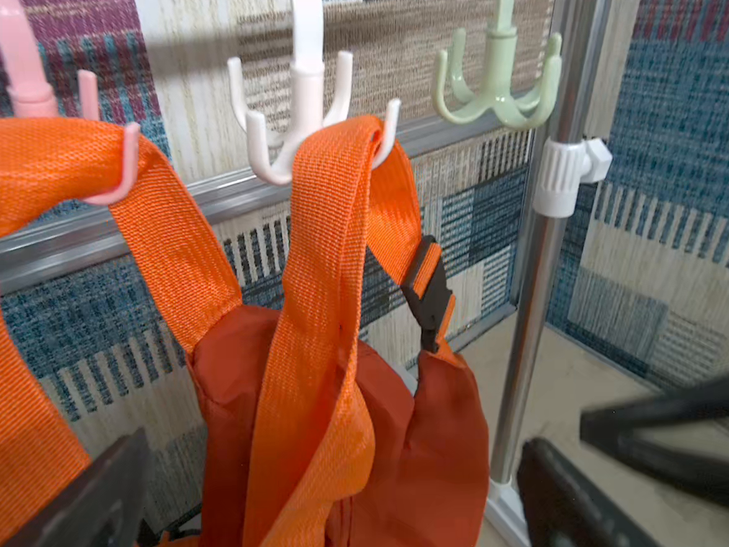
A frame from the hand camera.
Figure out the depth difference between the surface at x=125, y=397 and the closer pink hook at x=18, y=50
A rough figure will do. 31 cm.
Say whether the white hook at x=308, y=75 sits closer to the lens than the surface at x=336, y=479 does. Yes.
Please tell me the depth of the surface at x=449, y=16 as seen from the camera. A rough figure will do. 46 cm.
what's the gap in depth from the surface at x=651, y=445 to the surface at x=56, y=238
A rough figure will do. 9 cm.
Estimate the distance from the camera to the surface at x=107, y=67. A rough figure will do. 28 cm.
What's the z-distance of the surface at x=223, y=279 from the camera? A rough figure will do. 19 cm.
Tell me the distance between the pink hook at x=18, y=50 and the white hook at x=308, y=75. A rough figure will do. 10 cm.
